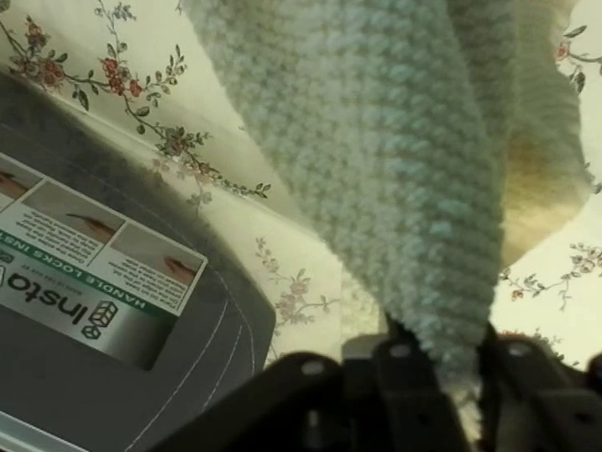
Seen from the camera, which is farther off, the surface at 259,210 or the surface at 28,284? The surface at 259,210, by depth.
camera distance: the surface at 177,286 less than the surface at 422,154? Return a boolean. False
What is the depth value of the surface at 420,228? It's roughly 0.127 m from the lens.
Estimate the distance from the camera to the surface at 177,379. 0.304 m, roughly.
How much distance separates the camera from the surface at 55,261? It's roughly 0.316 m from the lens.
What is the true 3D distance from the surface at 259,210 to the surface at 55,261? roughly 0.174 m
